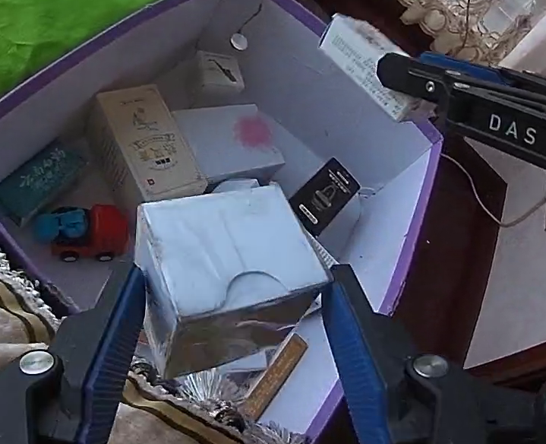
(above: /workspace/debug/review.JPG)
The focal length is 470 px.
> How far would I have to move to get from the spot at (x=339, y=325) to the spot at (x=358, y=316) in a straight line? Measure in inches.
0.3 in
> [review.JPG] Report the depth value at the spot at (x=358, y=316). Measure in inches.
3.9 in
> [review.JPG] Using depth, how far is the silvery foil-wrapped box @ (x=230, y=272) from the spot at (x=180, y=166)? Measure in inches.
9.2 in
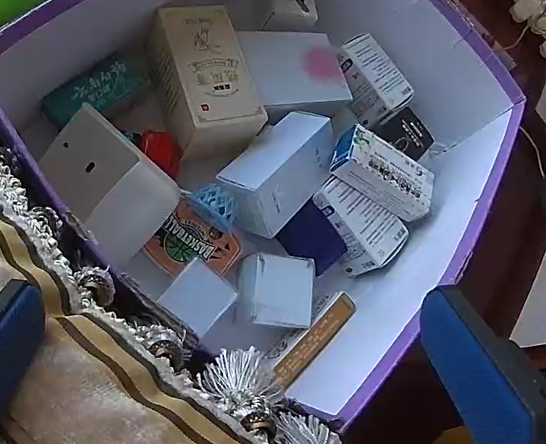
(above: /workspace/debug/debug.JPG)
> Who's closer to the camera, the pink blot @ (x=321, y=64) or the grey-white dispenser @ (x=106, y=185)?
the grey-white dispenser
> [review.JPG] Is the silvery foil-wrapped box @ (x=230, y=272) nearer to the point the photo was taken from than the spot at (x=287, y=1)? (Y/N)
Y
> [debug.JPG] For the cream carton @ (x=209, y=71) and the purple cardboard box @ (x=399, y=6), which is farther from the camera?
the purple cardboard box
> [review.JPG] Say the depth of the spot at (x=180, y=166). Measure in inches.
12.9 in
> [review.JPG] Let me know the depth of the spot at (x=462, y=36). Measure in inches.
59.9 in
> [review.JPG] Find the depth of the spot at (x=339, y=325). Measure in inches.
4.2 in
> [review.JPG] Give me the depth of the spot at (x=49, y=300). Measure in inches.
7.5 in
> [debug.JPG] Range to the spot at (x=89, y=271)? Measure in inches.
6.3 in
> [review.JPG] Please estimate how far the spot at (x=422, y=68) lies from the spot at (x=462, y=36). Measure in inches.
61.9 in
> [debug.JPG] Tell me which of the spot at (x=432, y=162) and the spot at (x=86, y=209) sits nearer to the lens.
the spot at (x=86, y=209)
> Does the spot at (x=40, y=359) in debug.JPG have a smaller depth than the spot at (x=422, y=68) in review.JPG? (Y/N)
Y
